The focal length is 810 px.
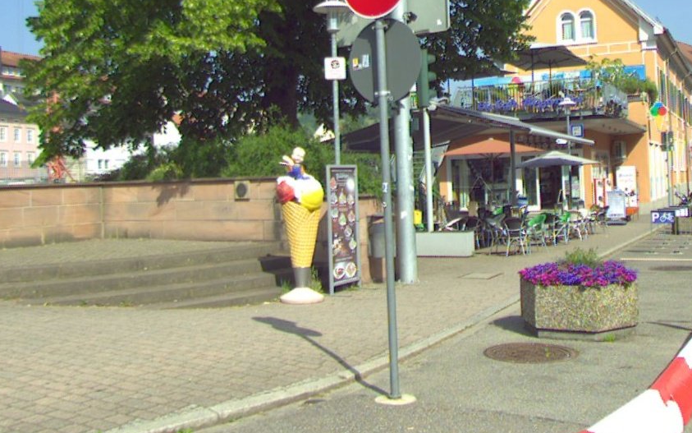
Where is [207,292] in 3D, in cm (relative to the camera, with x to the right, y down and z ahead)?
(-176, 93, 1046)

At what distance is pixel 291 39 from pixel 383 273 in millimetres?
5505

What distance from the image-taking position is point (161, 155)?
1448 cm

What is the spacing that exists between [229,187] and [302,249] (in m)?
2.84

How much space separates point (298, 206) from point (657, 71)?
1289 inches

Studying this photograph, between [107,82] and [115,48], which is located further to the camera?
[107,82]

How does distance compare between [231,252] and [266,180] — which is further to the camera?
[266,180]

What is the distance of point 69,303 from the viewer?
31.0ft

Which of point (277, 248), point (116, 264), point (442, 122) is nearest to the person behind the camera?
point (116, 264)

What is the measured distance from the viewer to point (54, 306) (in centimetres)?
918

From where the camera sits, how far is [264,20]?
48.2 ft

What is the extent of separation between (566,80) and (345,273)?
27.4 meters

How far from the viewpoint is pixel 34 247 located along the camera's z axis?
12803 mm

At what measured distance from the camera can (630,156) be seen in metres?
34.8

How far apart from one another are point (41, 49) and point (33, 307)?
253 inches

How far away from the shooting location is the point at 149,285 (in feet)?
33.9

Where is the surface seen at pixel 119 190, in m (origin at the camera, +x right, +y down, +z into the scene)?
(-3.91, -0.45, 14.14)

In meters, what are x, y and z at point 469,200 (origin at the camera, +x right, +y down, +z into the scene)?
(4.16, -0.52, 27.39)

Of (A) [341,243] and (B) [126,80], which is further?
(B) [126,80]

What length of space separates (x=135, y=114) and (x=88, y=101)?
206 cm

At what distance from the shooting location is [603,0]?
3945 cm

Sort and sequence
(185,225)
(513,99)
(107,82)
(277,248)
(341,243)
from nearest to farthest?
(341,243) → (277,248) → (185,225) → (107,82) → (513,99)

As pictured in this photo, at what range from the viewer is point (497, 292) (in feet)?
36.3
